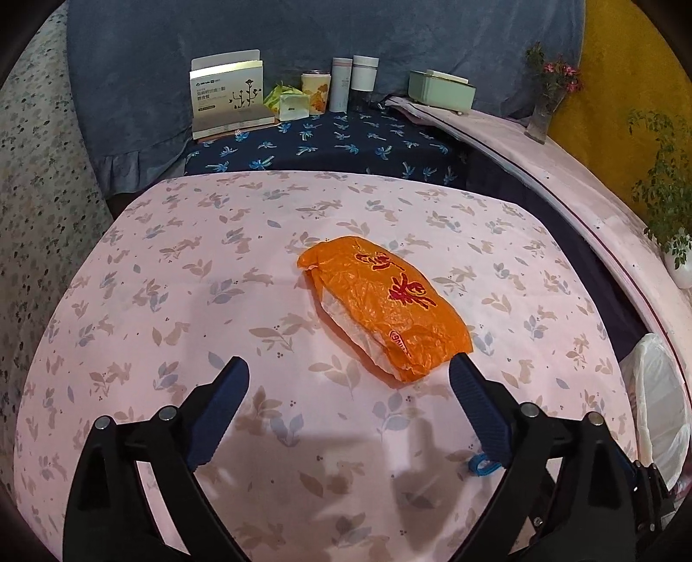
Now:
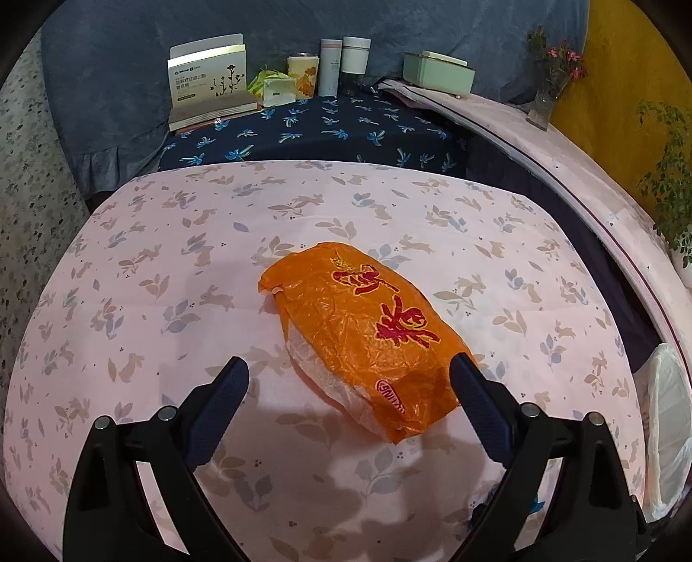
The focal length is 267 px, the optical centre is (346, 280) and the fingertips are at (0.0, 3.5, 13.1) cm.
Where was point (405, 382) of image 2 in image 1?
[411, 333]
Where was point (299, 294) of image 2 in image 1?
[331, 268]
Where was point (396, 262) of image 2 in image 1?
[402, 254]
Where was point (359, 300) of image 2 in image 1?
[376, 273]
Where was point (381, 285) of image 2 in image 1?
[391, 265]
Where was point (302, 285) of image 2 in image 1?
[333, 261]
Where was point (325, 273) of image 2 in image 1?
[350, 254]
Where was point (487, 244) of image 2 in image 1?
[478, 243]
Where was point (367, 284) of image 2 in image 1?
[381, 263]
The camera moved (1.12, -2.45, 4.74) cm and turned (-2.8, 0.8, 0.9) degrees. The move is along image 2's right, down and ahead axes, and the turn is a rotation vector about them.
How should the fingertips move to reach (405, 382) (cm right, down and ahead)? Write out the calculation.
Match in image 1: (411, 333)
Lens distortion: small
With the camera's turn undone = (411, 333) rotated by (2.8, -0.8, -0.9) degrees = (407, 318)
Parallax in y = 318 - 382 = -64 px
Pixels from centre = 318 - 280 = 38 px
Depth = (focal length * move down - pixels from centre * move ahead) / parallax = (267 * (-2.45) - 38 * 4.74) / (-64) = (-654.15 - 180.12) / (-64) = -834.27 / (-64) = 13.0 cm
Right of the camera ≈ 3.1 cm
Down from the camera ≈ 5.3 cm
Offset = (right, down, depth) - fingertips = (3.1, 5.3, 13.0) - (0.0, 3.5, 13.1) = (3.1, 1.8, -0.1) cm
Would the fingertips close on that exact spot? maybe
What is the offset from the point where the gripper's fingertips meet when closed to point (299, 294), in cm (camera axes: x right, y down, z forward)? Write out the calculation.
Match in image 1: (331, 268)
Lens distortion: small
With the camera's turn undone = (331, 268) rotated by (2.8, -0.8, -0.9) degrees = (327, 255)
Parallax in y = 255 - 294 = -39 px
Pixels from centre = 255 - 280 = -25 px
Depth = (focal length * move down - pixels from centre * move ahead) / parallax = (267 * (-2.45) - (-25) * 4.74) / (-39) = (-654.15 - (-118.5)) / (-39) = -535.65 / (-39) = 13.7 cm
Right of the camera = (x - centre x) * depth / focal length = (299 - 346) * 13.7 / 267 = -2.4 cm
Down from the camera = (y - centre y) * depth / focal length = (294 - 280) * 13.7 / 267 = 0.7 cm
Offset = (right, down, depth) - fingertips = (-2.4, 0.7, 13.7) - (0.0, 3.5, 13.1) = (-2.4, -2.8, 0.6) cm
Would the fingertips close on that exact spot? no
